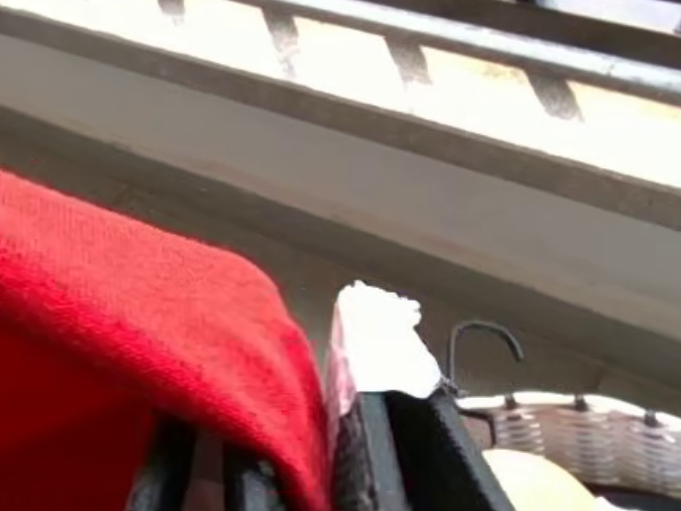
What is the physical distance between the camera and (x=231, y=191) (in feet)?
3.709

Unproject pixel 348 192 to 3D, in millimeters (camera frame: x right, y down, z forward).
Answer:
(5, -60, 1009)

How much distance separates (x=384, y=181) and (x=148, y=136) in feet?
1.028

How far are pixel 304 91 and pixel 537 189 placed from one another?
219 millimetres

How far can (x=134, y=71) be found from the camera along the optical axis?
1.016m

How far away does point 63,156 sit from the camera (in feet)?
4.246

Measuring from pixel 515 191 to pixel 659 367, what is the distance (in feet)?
0.752

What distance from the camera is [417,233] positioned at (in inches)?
39.37

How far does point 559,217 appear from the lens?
866mm

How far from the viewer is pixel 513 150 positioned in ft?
2.687

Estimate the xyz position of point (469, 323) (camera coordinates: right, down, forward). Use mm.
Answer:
(127, 69, 1053)

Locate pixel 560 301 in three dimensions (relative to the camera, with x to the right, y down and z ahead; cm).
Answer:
(19.7, 4.3, 96.2)

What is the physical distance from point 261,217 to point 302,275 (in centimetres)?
8.0

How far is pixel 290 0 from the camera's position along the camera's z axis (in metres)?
0.939

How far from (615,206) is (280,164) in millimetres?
351

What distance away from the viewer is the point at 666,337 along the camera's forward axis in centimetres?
92.2

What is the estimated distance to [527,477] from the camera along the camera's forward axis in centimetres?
58.0
